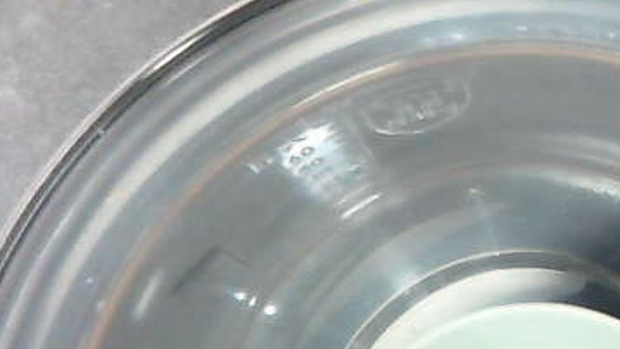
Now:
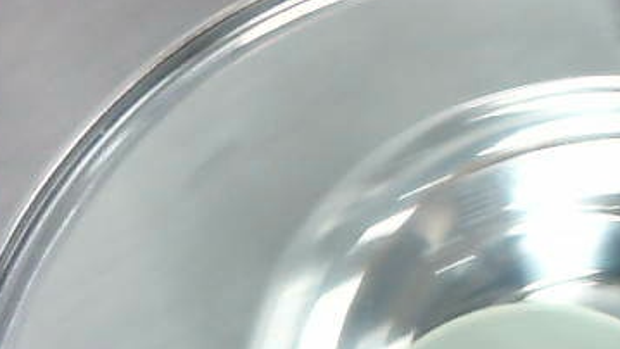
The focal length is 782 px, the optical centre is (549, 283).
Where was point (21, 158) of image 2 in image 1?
out of view
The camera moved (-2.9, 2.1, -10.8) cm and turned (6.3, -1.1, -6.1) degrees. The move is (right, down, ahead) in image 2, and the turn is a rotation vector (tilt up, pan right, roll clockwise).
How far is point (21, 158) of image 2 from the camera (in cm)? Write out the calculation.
In image 1: out of view, so can't triangulate
Estimated depth ≈ 42.2 cm
